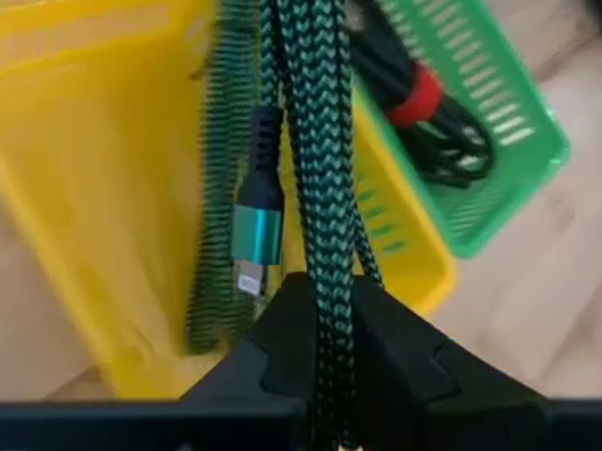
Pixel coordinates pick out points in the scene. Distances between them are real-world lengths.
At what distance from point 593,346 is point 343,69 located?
0.962ft

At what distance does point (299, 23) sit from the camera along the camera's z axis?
86 mm

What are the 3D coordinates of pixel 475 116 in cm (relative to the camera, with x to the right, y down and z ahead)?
(8.8, -5.5, 26.0)

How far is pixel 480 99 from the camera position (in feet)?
0.843

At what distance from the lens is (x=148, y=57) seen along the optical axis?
198mm

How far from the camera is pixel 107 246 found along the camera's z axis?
17.1cm

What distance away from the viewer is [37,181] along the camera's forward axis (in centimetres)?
16.4

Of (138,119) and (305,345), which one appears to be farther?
(138,119)

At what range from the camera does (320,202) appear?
0.091 metres

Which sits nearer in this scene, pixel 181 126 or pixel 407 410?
pixel 407 410

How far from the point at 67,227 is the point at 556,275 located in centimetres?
27.2

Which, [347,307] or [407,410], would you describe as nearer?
[407,410]

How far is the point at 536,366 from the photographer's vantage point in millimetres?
276

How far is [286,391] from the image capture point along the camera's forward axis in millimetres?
61

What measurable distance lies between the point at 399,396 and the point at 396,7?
24.0 cm

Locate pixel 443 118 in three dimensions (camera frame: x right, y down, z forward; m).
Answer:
(0.064, -0.048, 0.231)

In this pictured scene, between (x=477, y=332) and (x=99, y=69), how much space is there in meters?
0.210
